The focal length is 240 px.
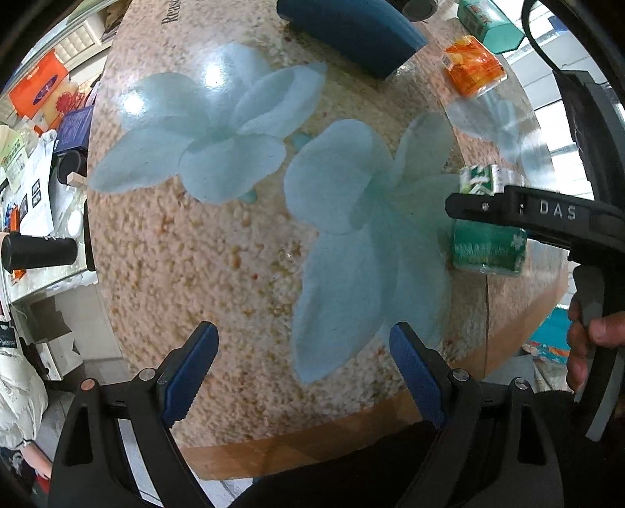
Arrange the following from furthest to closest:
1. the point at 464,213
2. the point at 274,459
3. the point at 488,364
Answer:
1. the point at 488,364
2. the point at 274,459
3. the point at 464,213

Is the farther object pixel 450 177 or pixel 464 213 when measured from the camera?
pixel 450 177

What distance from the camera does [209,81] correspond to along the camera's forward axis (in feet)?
0.452

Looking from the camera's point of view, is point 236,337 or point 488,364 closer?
point 236,337

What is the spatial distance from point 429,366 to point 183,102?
220 millimetres

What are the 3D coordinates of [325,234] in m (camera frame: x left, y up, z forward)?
(-0.012, 0.017, 0.158)

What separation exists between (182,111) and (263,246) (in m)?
0.122

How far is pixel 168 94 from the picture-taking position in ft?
0.433

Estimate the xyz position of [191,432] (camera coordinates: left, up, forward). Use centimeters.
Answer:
(9.7, -14.4, 14.4)

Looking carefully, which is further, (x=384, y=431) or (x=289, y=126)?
(x=384, y=431)

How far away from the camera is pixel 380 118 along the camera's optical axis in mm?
164

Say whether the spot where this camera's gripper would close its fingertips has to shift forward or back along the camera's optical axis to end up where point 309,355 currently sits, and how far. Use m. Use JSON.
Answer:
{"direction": "forward", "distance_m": 0.029}

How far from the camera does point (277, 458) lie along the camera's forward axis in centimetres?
15.8

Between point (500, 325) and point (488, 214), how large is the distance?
173 mm

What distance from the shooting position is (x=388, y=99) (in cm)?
16.5

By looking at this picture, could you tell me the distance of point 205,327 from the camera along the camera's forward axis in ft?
0.328

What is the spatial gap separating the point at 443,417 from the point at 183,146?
200 millimetres

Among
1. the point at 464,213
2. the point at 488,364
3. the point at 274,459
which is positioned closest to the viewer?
the point at 464,213

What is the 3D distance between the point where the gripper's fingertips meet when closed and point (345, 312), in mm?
42

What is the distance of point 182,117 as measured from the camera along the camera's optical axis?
13.6 cm

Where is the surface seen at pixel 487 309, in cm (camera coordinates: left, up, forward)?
(-18.6, -5.2, 19.3)

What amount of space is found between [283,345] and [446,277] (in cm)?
14.3

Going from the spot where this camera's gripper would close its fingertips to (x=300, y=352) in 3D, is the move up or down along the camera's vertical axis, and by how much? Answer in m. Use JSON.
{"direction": "down", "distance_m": 0.030}

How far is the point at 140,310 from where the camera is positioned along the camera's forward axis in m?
0.136

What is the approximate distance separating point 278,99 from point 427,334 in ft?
0.727

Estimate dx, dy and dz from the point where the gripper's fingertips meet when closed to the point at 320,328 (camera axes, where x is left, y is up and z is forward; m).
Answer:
(-0.009, -0.013, 0.030)

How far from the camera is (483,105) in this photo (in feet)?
0.626
